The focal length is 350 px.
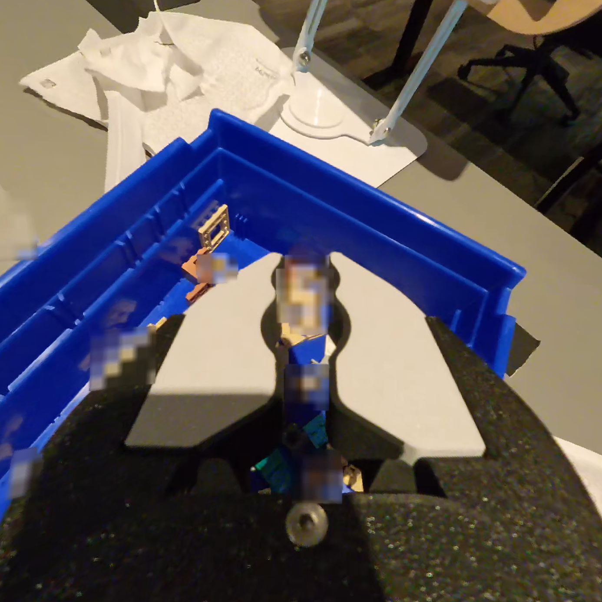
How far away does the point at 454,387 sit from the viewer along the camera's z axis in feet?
0.249

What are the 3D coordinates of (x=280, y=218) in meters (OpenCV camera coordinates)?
(-0.015, -0.062, 0.256)

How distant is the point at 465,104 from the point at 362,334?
2.169m

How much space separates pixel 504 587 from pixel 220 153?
0.247m

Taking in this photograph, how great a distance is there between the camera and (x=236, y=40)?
0.322 metres

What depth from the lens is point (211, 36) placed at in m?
0.333

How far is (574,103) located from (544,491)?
2.451 m

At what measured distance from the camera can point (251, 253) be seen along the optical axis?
0.948 feet

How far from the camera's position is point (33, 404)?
7.66 inches

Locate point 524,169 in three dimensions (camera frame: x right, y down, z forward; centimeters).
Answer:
(106.3, -63.6, 161.4)

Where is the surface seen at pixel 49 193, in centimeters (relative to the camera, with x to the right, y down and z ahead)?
(-20.8, -9.1, 28.8)

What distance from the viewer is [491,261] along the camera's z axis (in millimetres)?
196

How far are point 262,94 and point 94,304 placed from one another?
0.800ft

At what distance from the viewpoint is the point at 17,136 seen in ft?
1.012

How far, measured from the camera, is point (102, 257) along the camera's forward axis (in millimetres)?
188

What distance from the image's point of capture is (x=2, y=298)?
0.494 ft

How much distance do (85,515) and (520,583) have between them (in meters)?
0.062

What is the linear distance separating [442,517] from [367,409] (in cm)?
2.2
